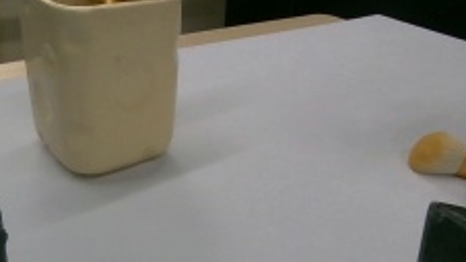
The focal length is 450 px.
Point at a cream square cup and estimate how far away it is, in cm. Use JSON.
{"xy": [102, 54], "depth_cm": 24.5}
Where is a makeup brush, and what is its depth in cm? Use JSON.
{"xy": [442, 155], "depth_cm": 31.1}
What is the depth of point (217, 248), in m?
0.248
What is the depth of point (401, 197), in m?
0.296
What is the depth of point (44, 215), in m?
0.263
